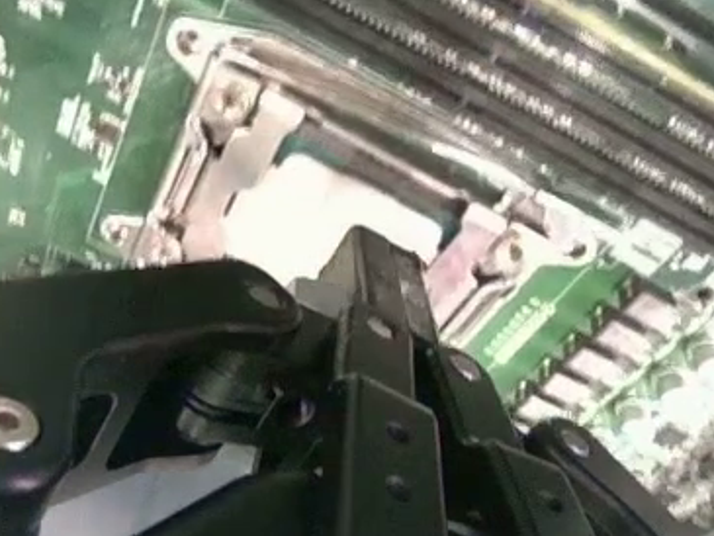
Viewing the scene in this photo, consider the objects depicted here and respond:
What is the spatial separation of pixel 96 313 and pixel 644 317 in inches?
5.25

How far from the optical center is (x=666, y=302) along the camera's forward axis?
7.01 inches

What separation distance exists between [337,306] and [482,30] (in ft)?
0.201

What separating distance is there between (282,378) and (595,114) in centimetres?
8.7

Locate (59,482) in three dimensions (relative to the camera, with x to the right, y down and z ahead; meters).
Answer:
(-0.027, 0.019, 0.068)

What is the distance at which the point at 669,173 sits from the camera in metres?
0.162

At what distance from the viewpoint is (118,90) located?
171 millimetres

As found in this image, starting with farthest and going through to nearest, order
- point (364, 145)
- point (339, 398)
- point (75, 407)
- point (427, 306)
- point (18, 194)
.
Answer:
point (18, 194) → point (364, 145) → point (427, 306) → point (339, 398) → point (75, 407)

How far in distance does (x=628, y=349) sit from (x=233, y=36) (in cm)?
11.5

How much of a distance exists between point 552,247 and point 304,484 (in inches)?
4.31

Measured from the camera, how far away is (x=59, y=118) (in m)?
0.178

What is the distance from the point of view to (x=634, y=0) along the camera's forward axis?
144 millimetres

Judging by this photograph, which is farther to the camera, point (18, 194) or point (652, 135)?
point (18, 194)

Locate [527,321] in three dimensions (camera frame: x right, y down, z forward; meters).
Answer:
(0.042, 0.014, 0.194)

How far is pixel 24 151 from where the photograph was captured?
0.185 meters

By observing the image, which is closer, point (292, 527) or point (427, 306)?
point (292, 527)

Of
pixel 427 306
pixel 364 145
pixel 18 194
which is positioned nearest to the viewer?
pixel 427 306

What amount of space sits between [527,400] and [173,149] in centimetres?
10.9

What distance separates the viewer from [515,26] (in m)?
0.149

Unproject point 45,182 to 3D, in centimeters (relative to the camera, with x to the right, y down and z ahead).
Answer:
(-7.7, -2.1, 19.0)

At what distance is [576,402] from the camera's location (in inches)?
8.16

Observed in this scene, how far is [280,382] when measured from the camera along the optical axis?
0.112m

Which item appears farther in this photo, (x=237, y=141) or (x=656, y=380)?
(x=656, y=380)
